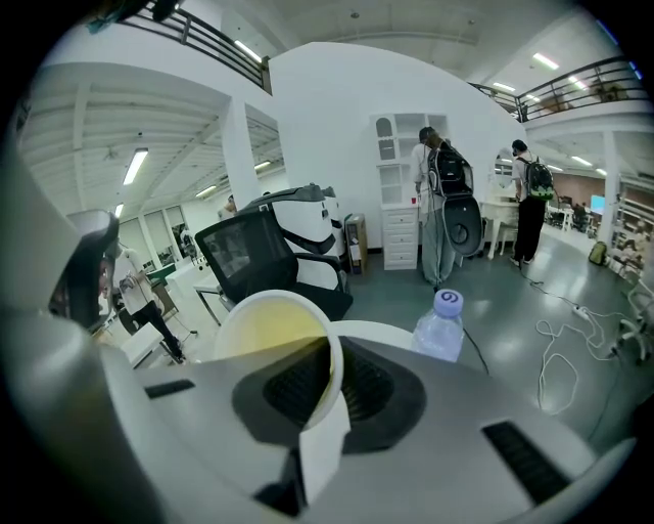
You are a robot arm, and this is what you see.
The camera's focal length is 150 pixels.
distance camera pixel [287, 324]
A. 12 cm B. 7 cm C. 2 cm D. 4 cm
A
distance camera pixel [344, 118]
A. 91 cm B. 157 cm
B
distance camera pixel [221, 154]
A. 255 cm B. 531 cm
A
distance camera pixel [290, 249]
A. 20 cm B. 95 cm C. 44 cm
B
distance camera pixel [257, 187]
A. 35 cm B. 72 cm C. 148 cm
C
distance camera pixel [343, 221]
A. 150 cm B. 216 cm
B
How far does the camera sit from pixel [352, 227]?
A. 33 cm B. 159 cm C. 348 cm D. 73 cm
B
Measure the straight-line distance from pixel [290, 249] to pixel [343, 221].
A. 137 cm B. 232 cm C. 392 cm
A
